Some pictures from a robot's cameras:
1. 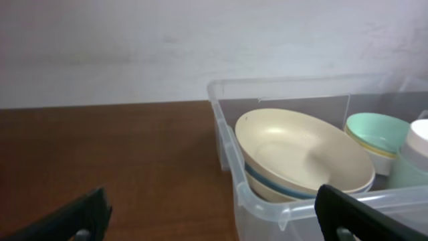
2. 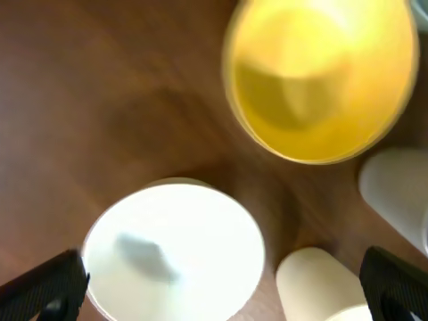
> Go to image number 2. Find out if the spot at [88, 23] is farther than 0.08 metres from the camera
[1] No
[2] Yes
2
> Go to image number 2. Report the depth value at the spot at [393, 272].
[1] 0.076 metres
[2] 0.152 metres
1
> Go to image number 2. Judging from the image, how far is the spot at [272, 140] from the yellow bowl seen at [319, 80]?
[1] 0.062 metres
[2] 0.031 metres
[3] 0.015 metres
1
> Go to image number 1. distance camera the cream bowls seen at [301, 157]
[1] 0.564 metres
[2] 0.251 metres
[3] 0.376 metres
3
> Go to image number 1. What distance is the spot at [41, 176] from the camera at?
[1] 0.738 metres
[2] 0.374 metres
2
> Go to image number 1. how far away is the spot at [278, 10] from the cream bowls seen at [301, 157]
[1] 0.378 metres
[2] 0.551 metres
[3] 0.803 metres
1
